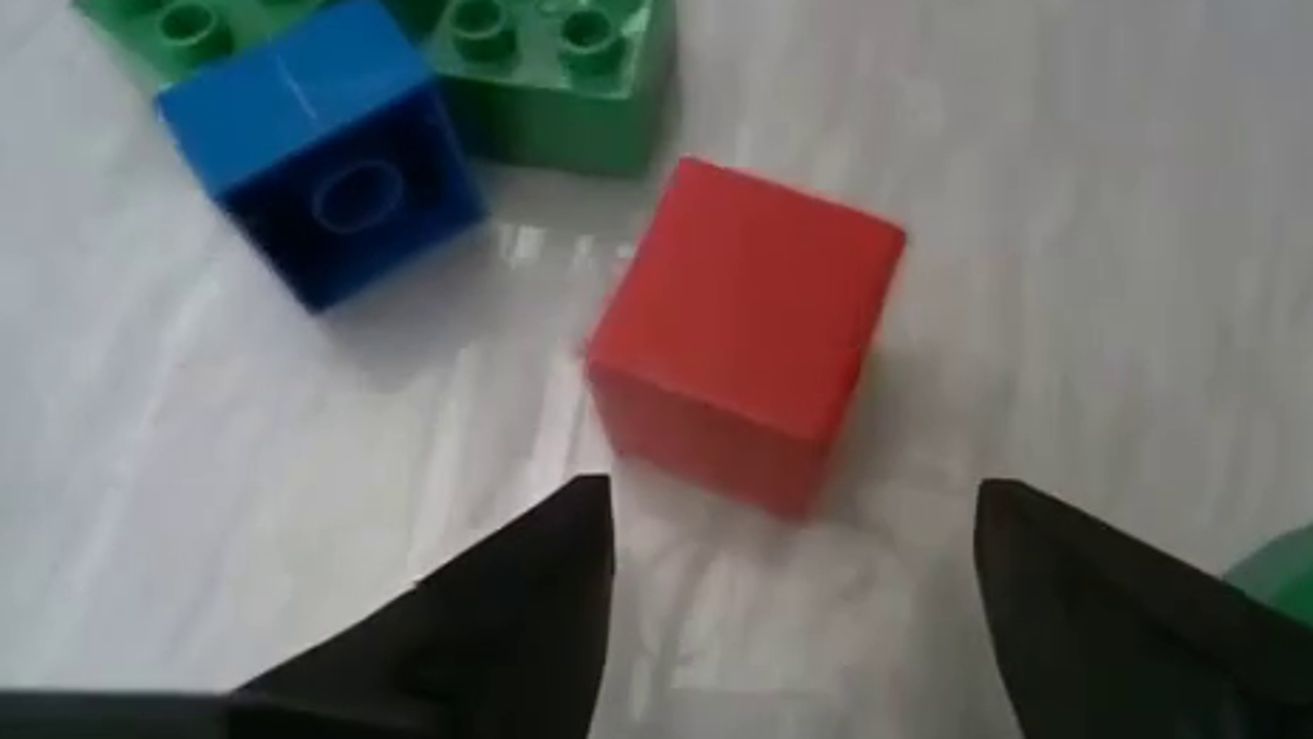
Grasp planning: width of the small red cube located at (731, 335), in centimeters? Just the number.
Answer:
2.8
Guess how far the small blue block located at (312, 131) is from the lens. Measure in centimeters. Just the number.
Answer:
11.2
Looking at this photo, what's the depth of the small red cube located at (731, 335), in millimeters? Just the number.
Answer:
100
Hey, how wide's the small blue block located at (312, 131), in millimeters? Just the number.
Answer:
29
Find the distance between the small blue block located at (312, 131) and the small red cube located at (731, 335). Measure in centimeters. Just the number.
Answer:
5.8
